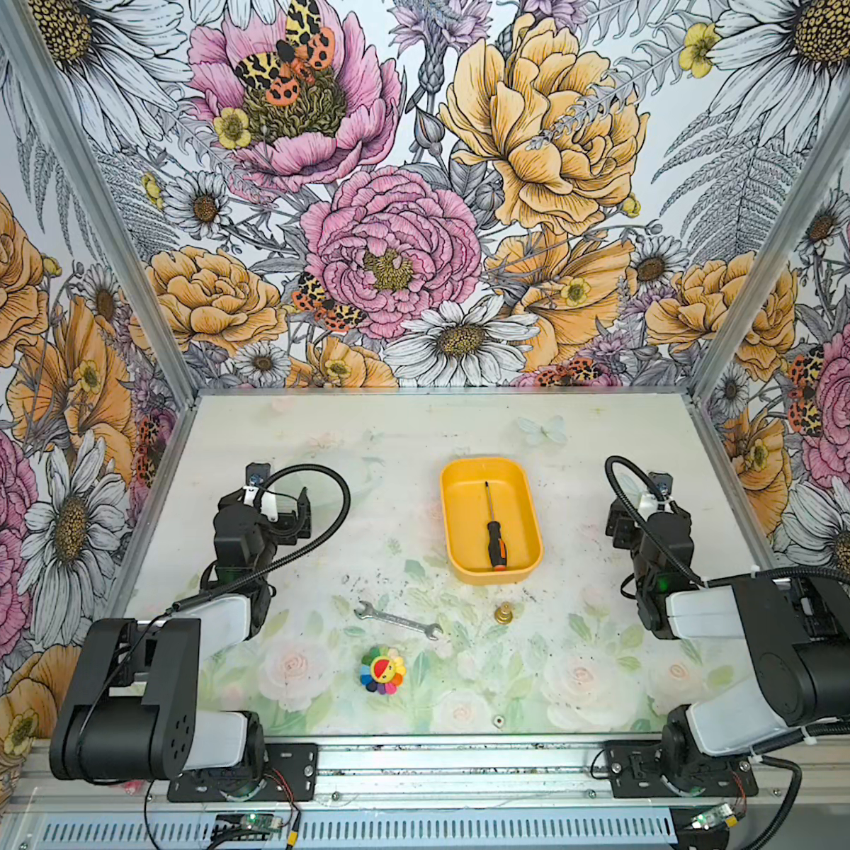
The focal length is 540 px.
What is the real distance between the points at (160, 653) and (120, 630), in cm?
4.4
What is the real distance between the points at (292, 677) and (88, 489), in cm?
46.7
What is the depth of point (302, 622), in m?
0.90
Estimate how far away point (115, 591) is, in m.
0.98
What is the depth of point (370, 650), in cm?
85.1
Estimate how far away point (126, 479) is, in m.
1.03
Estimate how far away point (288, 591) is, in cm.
93.0
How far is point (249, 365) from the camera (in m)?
1.23
